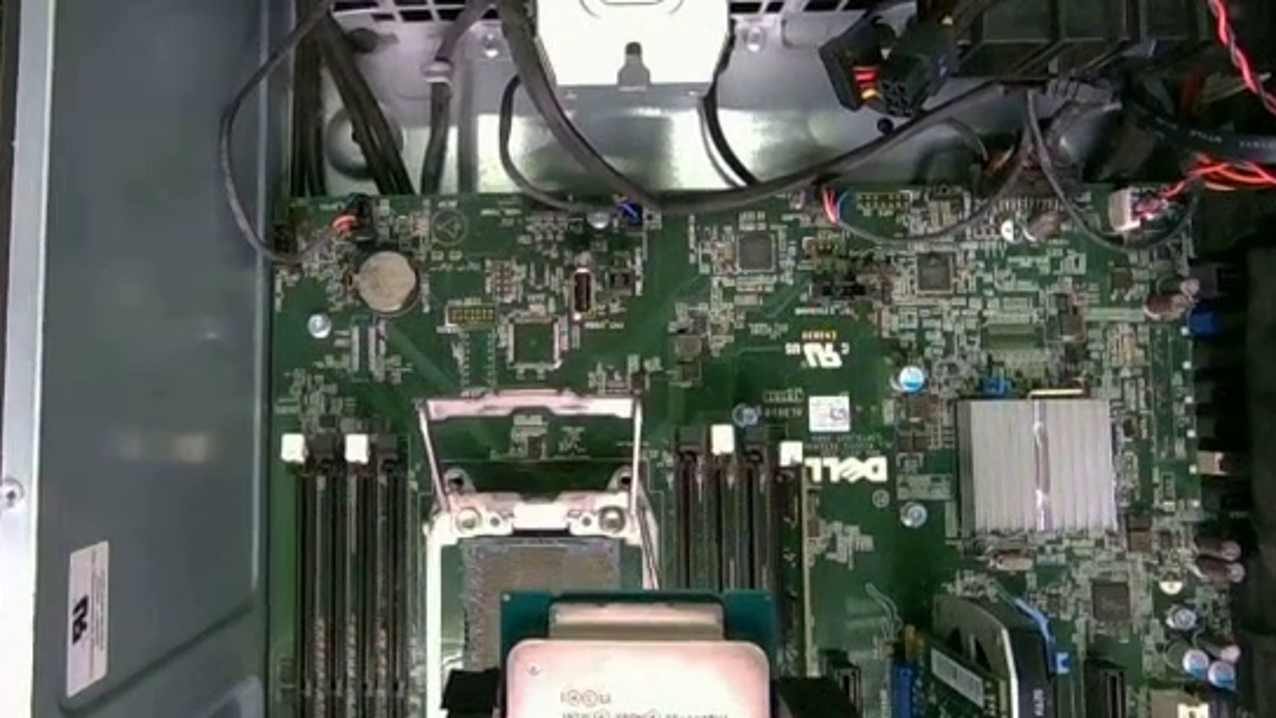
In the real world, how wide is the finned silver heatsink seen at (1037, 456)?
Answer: Something like 46 millimetres.
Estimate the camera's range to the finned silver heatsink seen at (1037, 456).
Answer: Roughly 289 millimetres from the viewpoint.
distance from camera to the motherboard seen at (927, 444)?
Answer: 301 millimetres, roughly.
